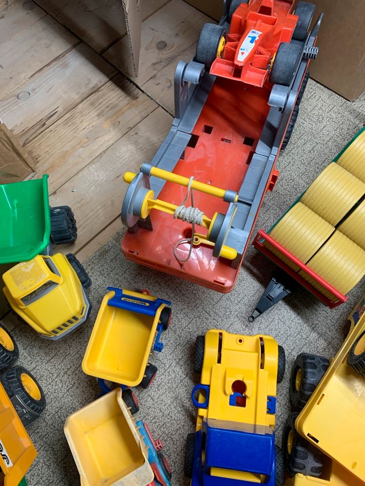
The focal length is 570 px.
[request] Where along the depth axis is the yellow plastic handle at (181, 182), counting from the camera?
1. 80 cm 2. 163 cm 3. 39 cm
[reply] 1
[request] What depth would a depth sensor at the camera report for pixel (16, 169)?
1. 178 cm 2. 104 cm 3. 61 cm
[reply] 2
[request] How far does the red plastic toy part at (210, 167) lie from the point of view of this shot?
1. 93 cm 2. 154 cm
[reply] 1
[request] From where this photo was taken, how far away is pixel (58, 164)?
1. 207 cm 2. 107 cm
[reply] 2
